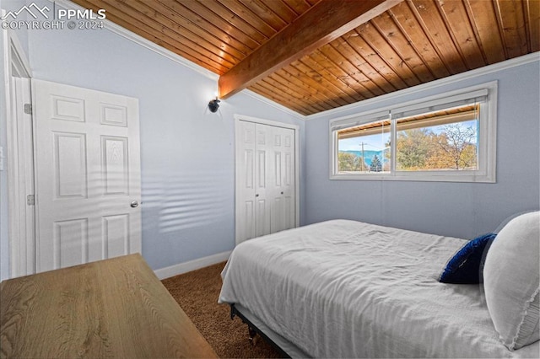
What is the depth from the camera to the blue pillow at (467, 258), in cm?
111.7
